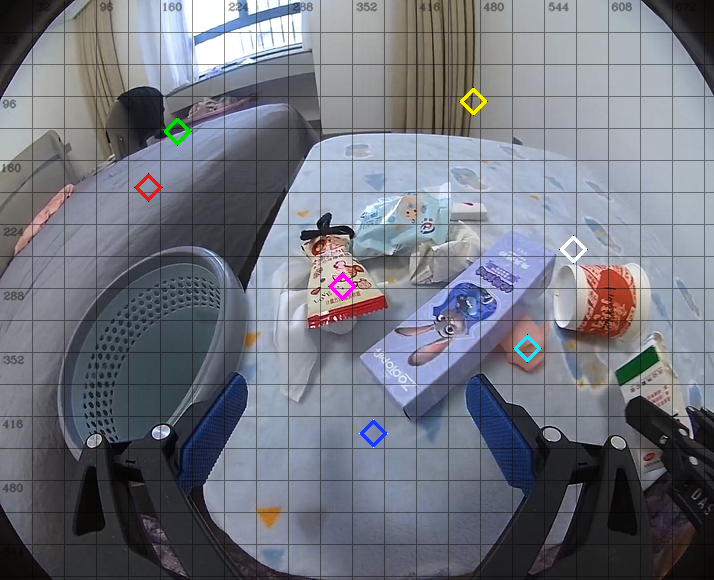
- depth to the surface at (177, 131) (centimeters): 156.7
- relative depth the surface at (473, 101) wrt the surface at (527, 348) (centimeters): 119.5
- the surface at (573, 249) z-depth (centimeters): 25.8
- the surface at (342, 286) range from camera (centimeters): 17.3
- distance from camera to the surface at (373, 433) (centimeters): 15.6
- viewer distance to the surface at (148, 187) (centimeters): 43.6
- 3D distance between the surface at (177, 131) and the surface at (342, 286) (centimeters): 244.8
